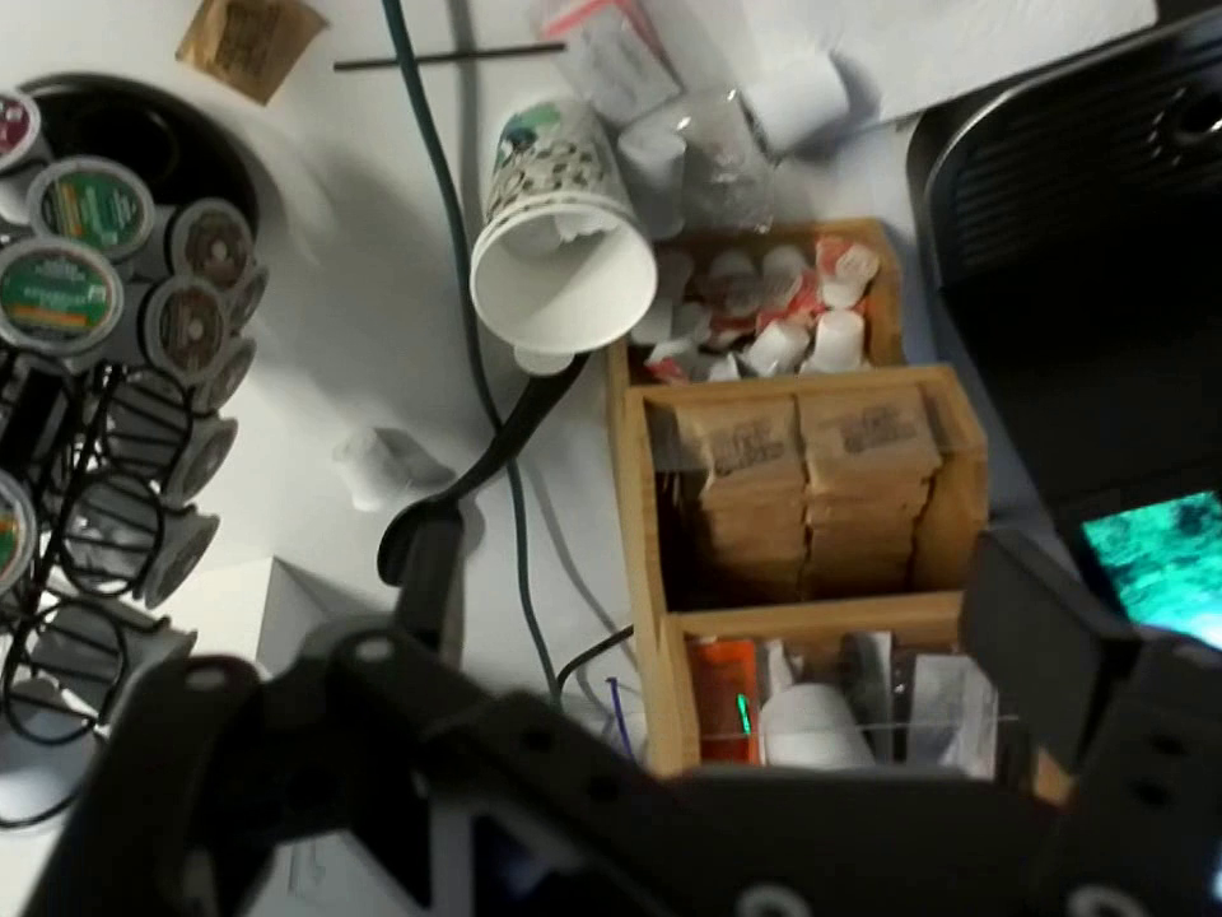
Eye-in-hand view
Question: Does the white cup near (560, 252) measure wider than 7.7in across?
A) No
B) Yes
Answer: A

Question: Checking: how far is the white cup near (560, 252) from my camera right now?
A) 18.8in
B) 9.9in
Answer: A

